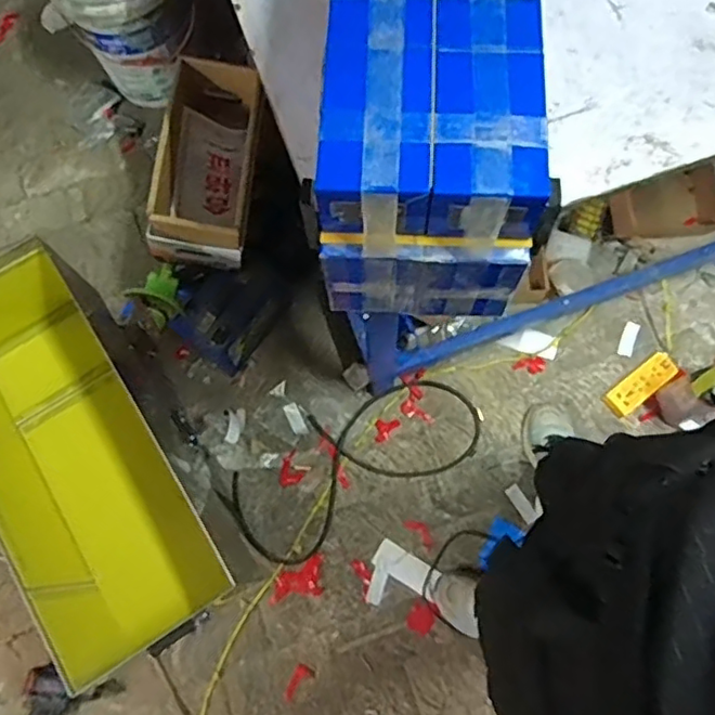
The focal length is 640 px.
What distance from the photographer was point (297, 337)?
149.3 centimetres

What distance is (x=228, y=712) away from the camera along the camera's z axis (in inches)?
50.65

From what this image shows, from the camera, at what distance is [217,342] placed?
139.0 centimetres

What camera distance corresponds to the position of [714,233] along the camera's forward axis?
1534 mm

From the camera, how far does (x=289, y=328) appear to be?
1486mm

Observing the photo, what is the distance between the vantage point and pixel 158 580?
45.68 inches

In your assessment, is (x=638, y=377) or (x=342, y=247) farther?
(x=638, y=377)

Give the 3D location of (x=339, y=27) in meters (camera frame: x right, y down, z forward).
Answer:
(-0.016, -0.303, 0.588)

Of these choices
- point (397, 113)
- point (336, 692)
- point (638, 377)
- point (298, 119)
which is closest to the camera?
point (397, 113)

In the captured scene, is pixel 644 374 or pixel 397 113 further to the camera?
pixel 644 374

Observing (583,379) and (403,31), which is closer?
(403,31)

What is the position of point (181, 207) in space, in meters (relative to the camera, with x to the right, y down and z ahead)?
(-0.371, -0.316, 1.352)

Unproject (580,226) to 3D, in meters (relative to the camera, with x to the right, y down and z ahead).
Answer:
(0.530, -0.311, 1.526)

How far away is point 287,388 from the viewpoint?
148.7 cm

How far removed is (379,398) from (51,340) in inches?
27.08

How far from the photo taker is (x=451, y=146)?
1.804 ft

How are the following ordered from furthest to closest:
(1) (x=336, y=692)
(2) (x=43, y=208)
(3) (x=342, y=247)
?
(2) (x=43, y=208)
(1) (x=336, y=692)
(3) (x=342, y=247)

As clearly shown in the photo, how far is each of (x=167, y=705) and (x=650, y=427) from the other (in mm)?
1172

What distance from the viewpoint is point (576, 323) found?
1486mm

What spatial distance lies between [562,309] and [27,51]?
1649 millimetres

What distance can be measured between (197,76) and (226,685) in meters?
1.277

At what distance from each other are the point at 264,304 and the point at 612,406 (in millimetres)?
814

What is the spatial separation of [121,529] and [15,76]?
1312mm
